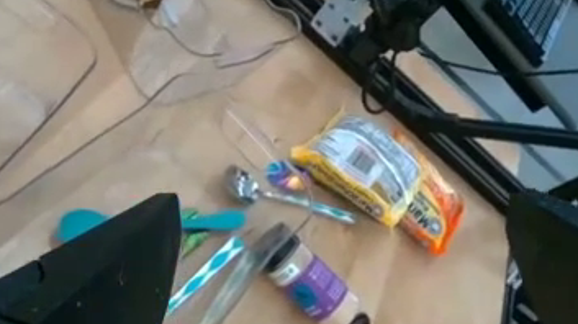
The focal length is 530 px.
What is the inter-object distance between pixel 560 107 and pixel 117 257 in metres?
1.02

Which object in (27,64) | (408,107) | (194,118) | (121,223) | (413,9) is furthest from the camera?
(408,107)

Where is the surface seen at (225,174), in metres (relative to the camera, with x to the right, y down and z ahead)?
(-0.067, 0.012, 0.561)

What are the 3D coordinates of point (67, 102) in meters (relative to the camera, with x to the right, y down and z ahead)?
(-0.209, -0.057, 0.498)

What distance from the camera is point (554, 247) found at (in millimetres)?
91

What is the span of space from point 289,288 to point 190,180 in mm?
143

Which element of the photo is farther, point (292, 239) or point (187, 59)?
point (187, 59)

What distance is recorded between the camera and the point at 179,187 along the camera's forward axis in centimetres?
52.6

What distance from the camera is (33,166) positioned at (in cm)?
45.7

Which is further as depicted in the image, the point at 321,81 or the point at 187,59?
the point at 321,81

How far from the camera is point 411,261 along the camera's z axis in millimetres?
664

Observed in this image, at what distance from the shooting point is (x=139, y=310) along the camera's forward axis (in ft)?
0.29

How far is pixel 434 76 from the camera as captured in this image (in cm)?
87.2

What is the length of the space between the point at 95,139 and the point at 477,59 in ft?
2.44

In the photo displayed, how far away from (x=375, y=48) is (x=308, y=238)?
294mm

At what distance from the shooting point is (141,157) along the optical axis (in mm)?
517

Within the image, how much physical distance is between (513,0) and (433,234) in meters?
0.56

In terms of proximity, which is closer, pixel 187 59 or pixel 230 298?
pixel 230 298

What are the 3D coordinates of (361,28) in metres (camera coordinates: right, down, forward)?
(0.103, -0.191, 0.745)

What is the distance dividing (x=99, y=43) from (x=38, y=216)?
0.650ft

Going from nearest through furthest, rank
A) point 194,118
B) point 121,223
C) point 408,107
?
point 121,223, point 194,118, point 408,107

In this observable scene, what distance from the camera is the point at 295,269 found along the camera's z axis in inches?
20.15

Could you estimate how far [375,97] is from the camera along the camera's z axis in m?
0.76
